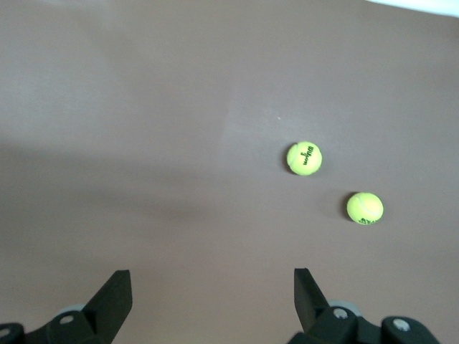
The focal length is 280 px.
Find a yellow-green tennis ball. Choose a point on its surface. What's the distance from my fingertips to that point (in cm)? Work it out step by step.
Where the fingertips would meet: at (212, 274), depth: about 16.4 cm
Yellow-green tennis ball: at (366, 209), depth: about 55.7 cm
Forward = object depth - fingertip depth = 55.7 - 16.4 = 39.3 cm
Right of the fingertips: about 28.3 cm
Down from the fingertips: about 1.4 cm
Straight-line distance = sqrt(forward^2 + right^2 + down^2) = sqrt(39.3^2 + 28.3^2 + 1.4^2) = 48.4 cm
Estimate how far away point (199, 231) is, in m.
0.619
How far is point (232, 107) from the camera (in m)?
0.595
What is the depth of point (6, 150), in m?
0.605
